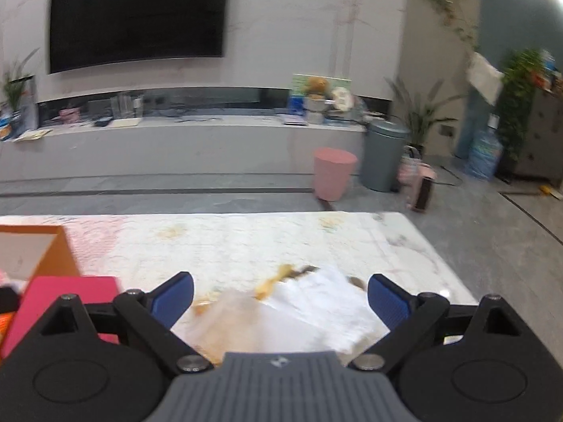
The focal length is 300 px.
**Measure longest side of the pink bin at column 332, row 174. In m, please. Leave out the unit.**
0.28

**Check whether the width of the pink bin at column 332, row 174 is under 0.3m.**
yes

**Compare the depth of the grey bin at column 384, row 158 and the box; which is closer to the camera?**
box

